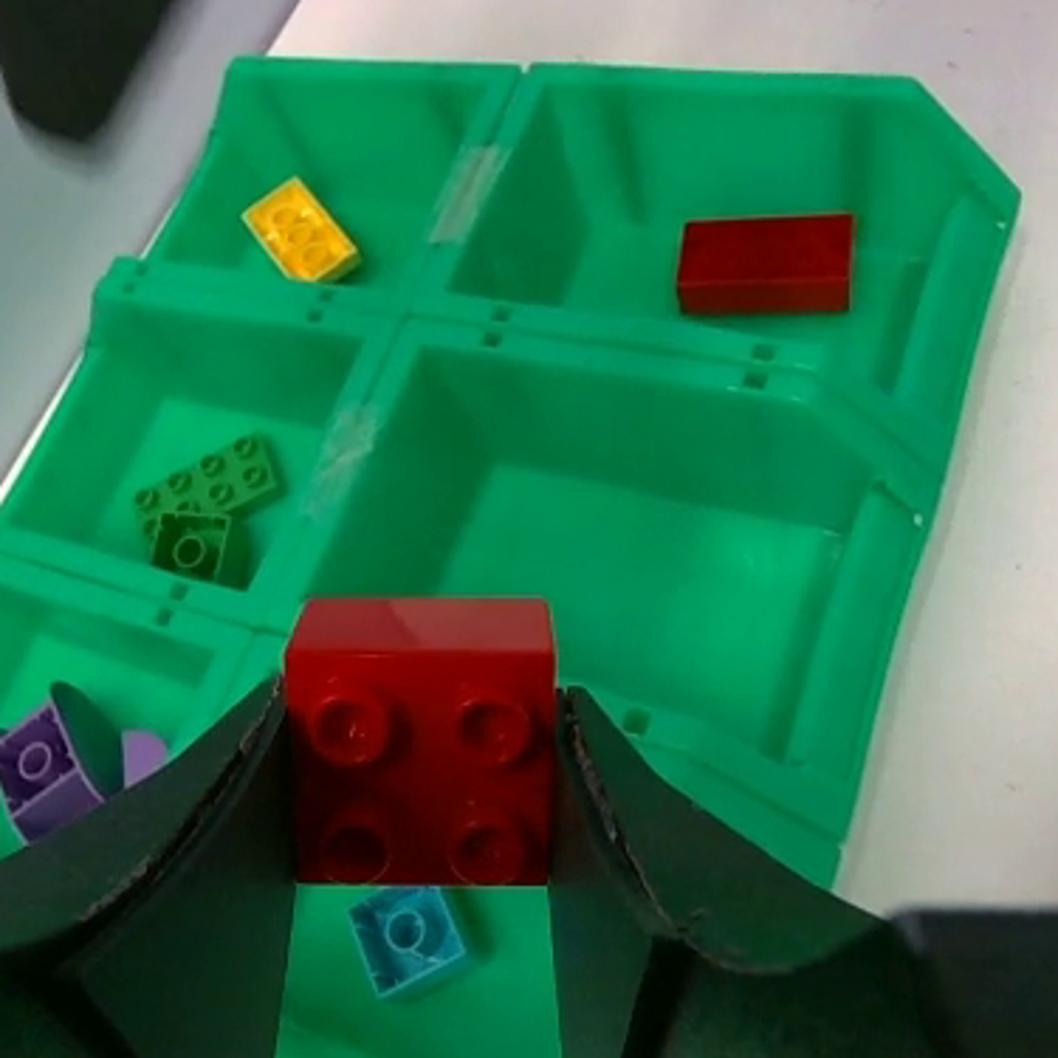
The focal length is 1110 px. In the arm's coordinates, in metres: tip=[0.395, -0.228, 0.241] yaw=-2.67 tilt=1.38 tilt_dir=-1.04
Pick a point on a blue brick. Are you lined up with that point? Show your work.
Blue brick: pixel (407, 935)
Spot straight below the gripper: (426, 708)
Error right in the picture ≈ -0.087 m
Error up in the picture ≈ 0.008 m (measured parallel to the ground, though from here the point appears below the landing spot)
Picture right, in the arm's axes = (cos(yaw), sin(yaw)) = (cos(-2.67), sin(-2.67)) = (-0.891, -0.454)
Picture up, in the arm's axes = (-sin(yaw), cos(yaw)) = (0.454, -0.891)
Move = error right × picture right + error up × picture up = -0.087 × (-0.891, -0.454) + 0.008 × (0.454, -0.891) = (0.081, 0.032) m
New position = tip + move = (0.395, -0.228) + (0.081, 0.032) = (0.476, -0.196) m
Distance to move = √(0.081² + 0.032²) = 0.087 m
Lined up (within 0.02 m)? 0.087 ≥ 0.02, so no
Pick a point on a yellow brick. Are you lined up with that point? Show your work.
Yellow brick: pixel (289, 218)
Spot straight below the gripper: (426, 708)
Error right in the picture ≈ -0.152 m
Error up in the picture ≈ 0.328 m
Picture right, in the arm's axes = (cos(yaw), sin(yaw)) = (cos(-2.67), sin(-2.67)) = (-0.891, -0.454)
Picture up, in the arm's axes = (-sin(yaw), cos(yaw)) = (0.454, -0.891)
Move = error right × picture right + error up × picture up = -0.152 × (-0.891, -0.454) + 0.328 × (0.454, -0.891) = (0.284, -0.223) m
New position = tip + move = (0.395, -0.228) + (0.284, -0.223) = (0.679, -0.451) m
Distance to move = √(0.284² + (-0.223)²) = 0.361 m
Lined up (within 0.02 m)? 0.361 ≥ 0.02, so no
